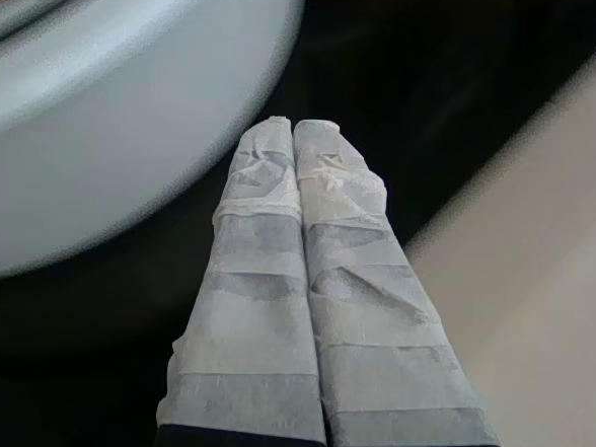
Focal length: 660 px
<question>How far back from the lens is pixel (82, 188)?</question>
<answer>10.2 inches</answer>
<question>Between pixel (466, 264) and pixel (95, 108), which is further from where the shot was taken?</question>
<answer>Pixel (466, 264)</answer>
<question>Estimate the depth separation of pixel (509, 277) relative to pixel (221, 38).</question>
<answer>1.7 inches</answer>
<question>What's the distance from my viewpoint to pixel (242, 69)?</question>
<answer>11.3 inches</answer>
